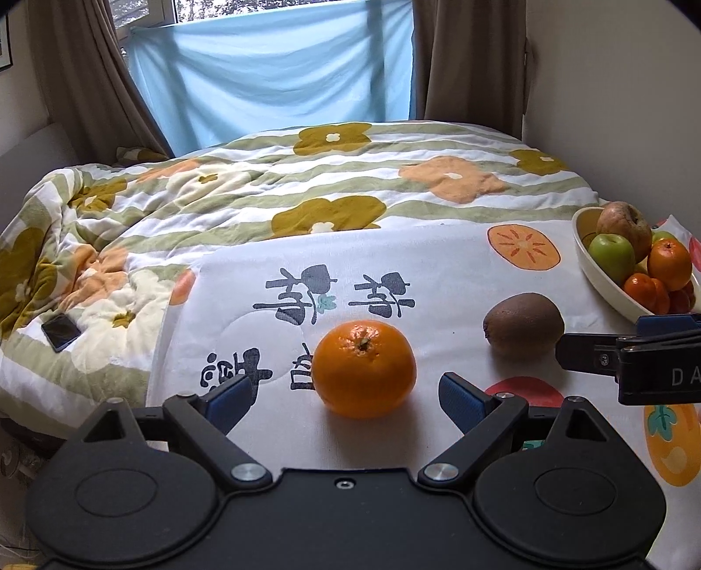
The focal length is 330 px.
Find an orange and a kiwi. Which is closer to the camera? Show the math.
Orange: at (363, 365), depth ≈ 17.0 cm
Kiwi: at (524, 327), depth ≈ 20.0 cm
Depths: 17.0 < 20.0
Closer to the camera: orange
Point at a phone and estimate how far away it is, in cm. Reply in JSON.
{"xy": [64, 329], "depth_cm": 51.8}
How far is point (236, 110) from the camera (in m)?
1.268
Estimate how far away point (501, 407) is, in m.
0.090
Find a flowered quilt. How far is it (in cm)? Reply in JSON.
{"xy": [98, 246], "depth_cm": 72.5}
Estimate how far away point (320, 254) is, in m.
0.312
